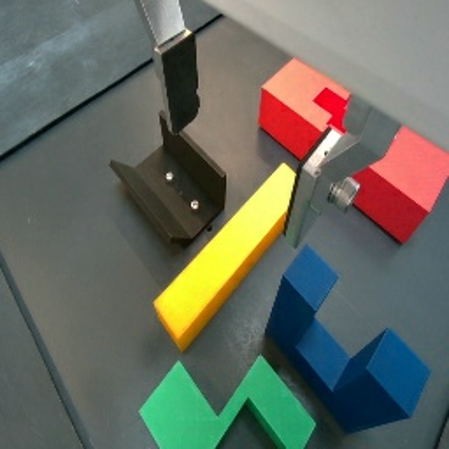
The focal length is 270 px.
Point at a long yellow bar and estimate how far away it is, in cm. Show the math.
Position in the image: (190, 302)
Edges: (214, 239), (248, 271)
Span in the image = sqrt((248 - 214)^2 + (271 - 239)^2) = 47 px
Actual span: about 4.8 cm
Distance from the camera = focal length * actual span / span in the image = 270 * 4.8 / 47 = 27.6 cm
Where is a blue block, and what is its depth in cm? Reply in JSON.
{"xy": [384, 383], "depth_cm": 17.2}
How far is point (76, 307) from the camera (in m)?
0.296
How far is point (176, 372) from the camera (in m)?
0.240
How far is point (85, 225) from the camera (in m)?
0.342
